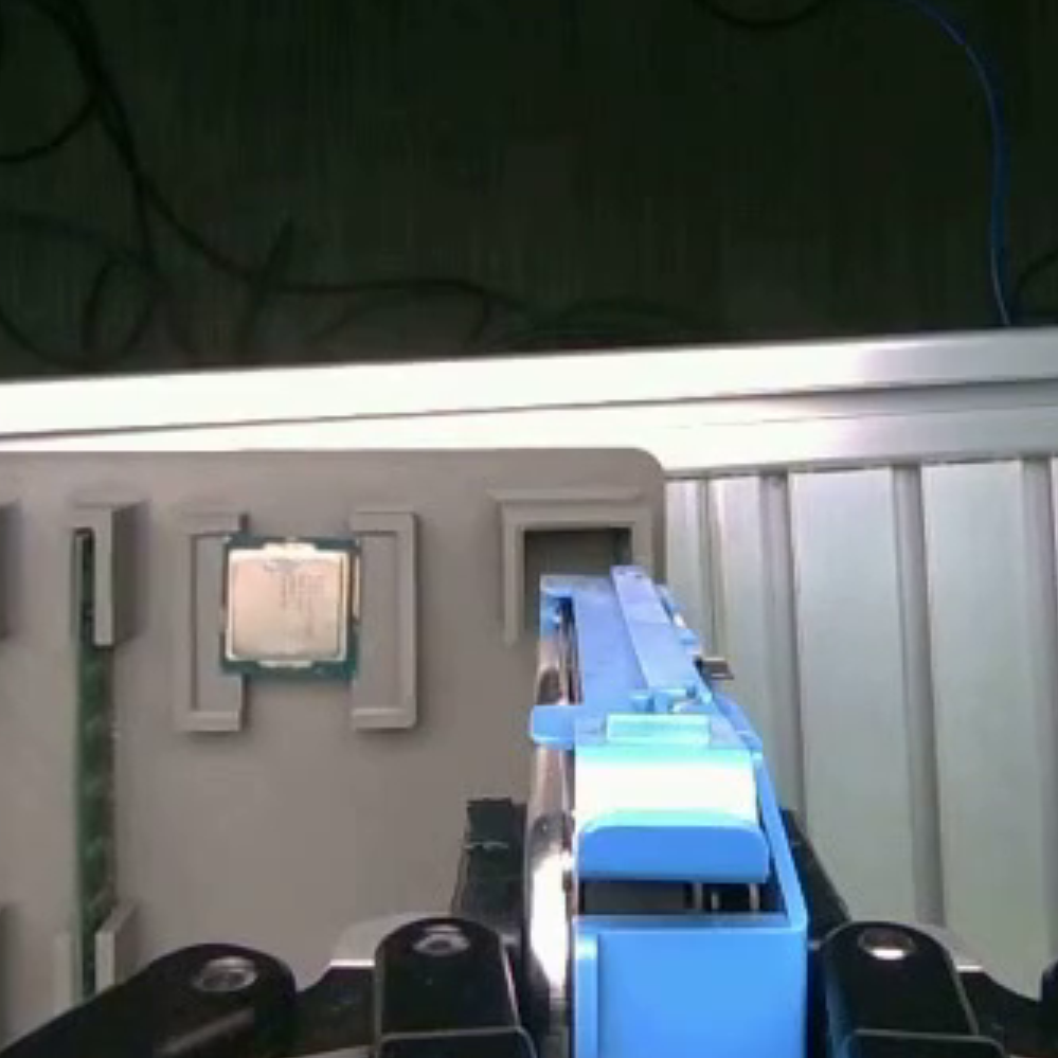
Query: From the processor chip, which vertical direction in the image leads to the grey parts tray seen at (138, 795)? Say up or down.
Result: down
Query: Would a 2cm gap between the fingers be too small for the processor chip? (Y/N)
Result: Y
